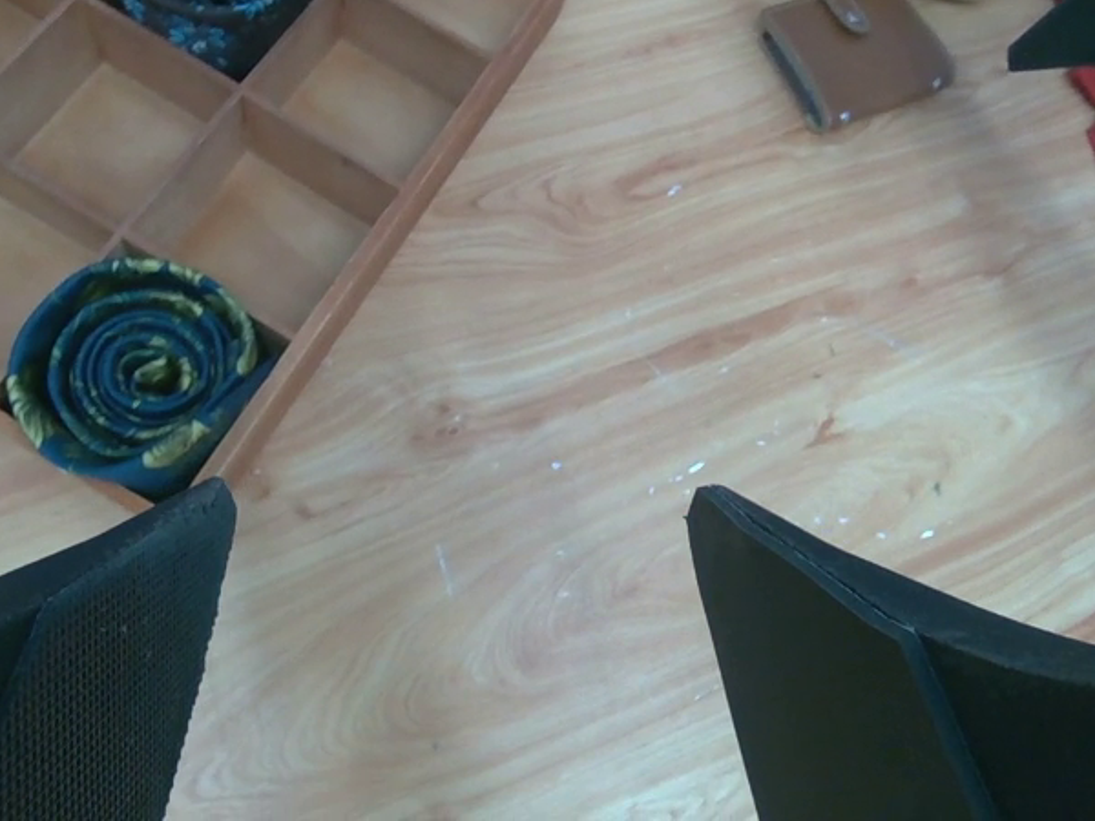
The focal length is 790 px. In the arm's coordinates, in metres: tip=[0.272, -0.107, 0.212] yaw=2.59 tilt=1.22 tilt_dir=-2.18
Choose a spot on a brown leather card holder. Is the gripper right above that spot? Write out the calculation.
Brown leather card holder: at (860, 55)
Where the gripper would land: (386, 589)
Gap right in the image ≈ 0.257 m
Gap up in the image ≈ 0.311 m
Image right, in the arm's axes = (cos(yaw), sin(yaw)) = (cos(2.59), sin(2.59)) = (-0.852, 0.524)
Image up, in the arm's axes = (-sin(yaw), cos(yaw)) = (-0.524, -0.852)
Move = gap right × image right + gap up × image up = 0.257 × (-0.852, 0.524) + 0.311 × (-0.524, -0.852) = (-0.382, -0.130) m
New position = tip + move = (0.272, -0.107) + (-0.382, -0.130) = (-0.110, -0.237) m
Length of the move = √((-0.382)² + (-0.130)²) = 0.404 m
Lined up (within 0.02 m)? 0.404 ≥ 0.02, so no
